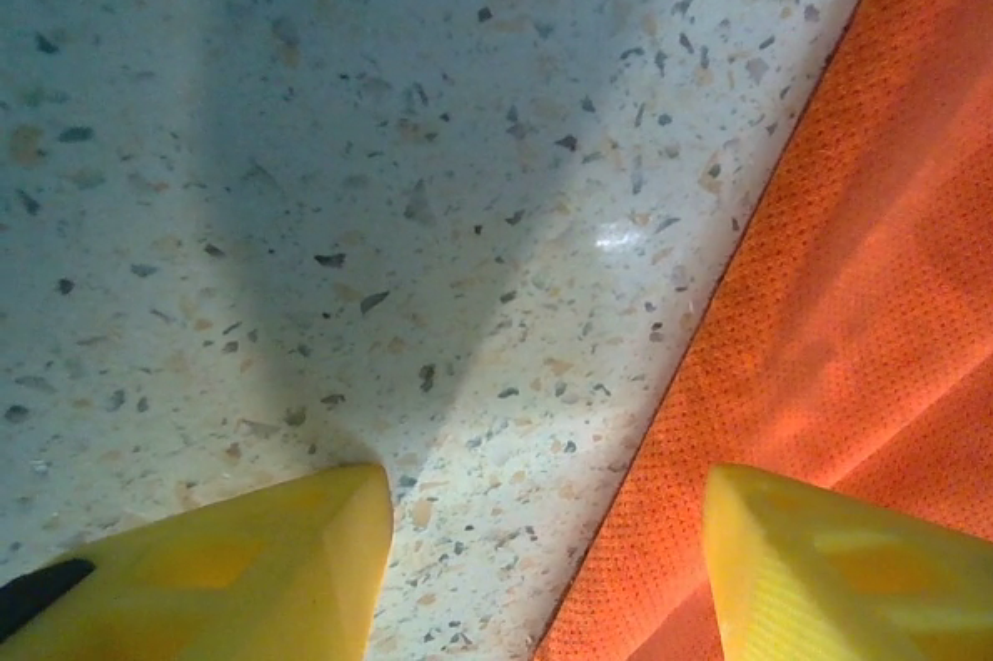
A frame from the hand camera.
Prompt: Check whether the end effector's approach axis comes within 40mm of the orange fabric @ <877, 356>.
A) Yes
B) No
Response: B

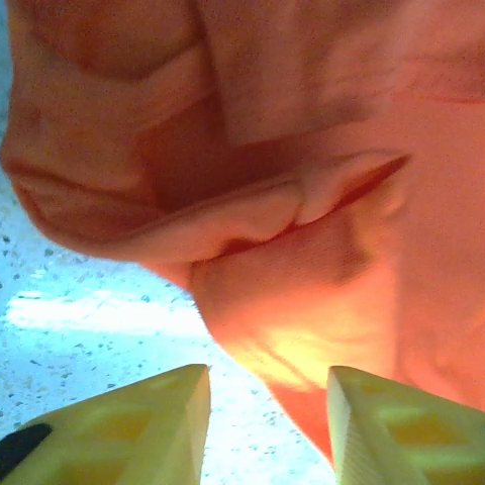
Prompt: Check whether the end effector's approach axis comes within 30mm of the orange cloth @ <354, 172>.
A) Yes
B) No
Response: B

